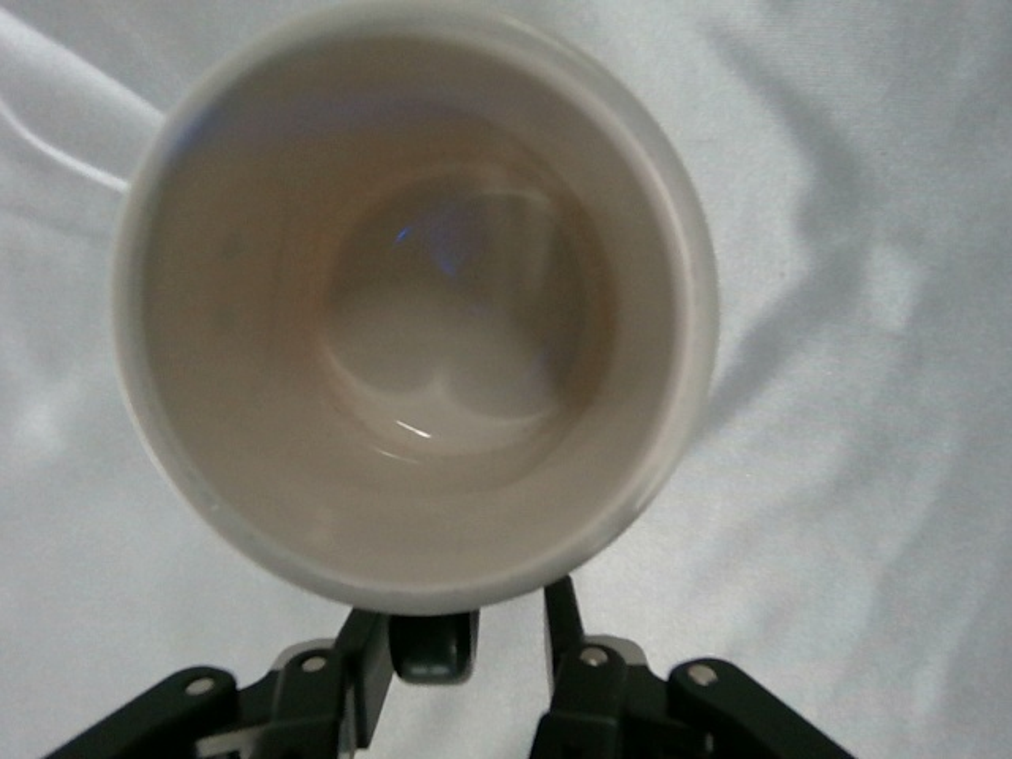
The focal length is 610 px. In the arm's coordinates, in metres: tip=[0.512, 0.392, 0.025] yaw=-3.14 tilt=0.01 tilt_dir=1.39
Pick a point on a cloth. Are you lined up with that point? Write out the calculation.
Cloth: at (824, 546)
Where the gripper would land: (469, 604)
Error right in the image ~ 0.109 m
Error up in the image ~ 0.004 m
Image right, in the arm's axes = (cos(yaw), sin(yaw)) = (cos(-3.14), sin(-3.14)) = (-1.000, -0.002)
Image up, in the arm's axes = (-sin(yaw), cos(yaw)) = (0.002, -1.000)
Move = error right * image right + error up * image up = 0.109 * (-1.000, -0.002) + 0.004 * (0.002, -1.000) = (-0.109, -0.004) m
Target = tip + move = (0.512, 0.392) + (-0.109, -0.004) = (0.403, 0.388) m
Distance to move = sqrt((-0.109)**2 + (-0.004)**2) = 0.109 m
Lined up (within 0.02 m)? 0.109 >= 0.02, so no
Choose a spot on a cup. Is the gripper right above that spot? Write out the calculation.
Cup: at (416, 283)
Where the gripper would land: (469, 604)
Error right in the image ~ -0.014 m
Error up in the image ~ 0.085 m
Image right, in the arm's axes = (cos(yaw), sin(yaw)) = (cos(-3.14), sin(-3.14)) = (-1.000, -0.002)
Image up, in the arm's axes = (-sin(yaw), cos(yaw)) = (0.002, -1.000)
Move = error right * image right + error up * image up = -0.014 * (-1.000, -0.002) + 0.085 * (0.002, -1.000) = (0.014, -0.085) m
Target = tip + move = (0.512, 0.392) + (0.014, -0.085) = (0.526, 0.307) m
Distance to move = sqrt(0.014**2 + (-0.085)**2) = 0.086 m
Lined up (within 0.02 m)? 0.086 >= 0.02, so no
